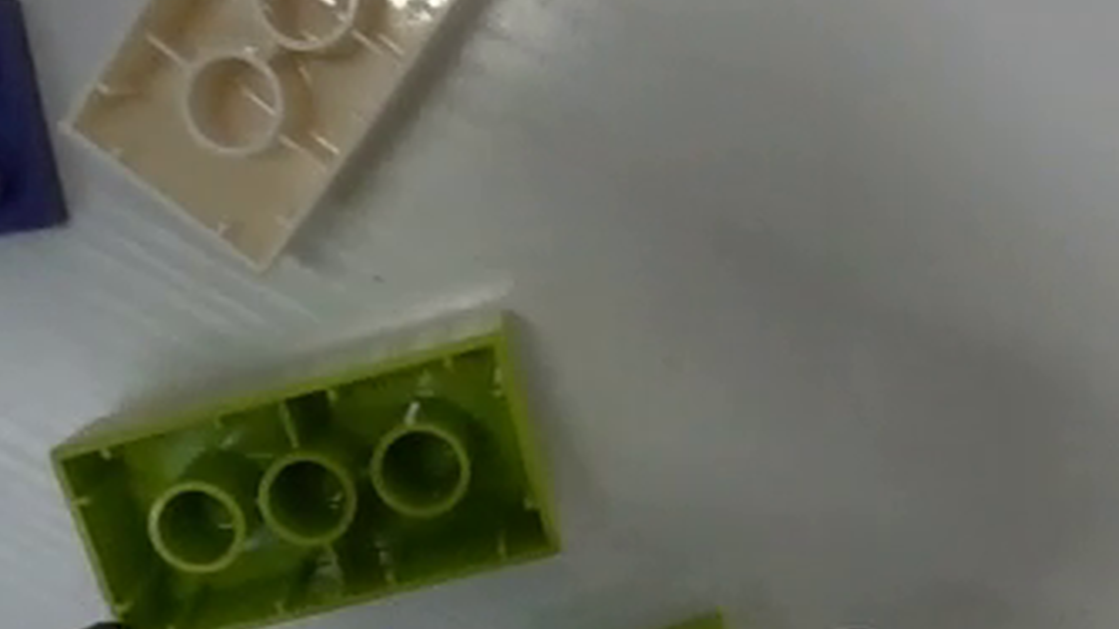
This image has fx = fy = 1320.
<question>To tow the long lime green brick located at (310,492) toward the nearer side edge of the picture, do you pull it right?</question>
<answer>no</answer>
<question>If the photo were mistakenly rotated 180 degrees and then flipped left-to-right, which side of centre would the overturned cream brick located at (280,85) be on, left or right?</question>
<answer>left</answer>
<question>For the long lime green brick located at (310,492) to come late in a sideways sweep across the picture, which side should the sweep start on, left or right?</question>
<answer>right</answer>
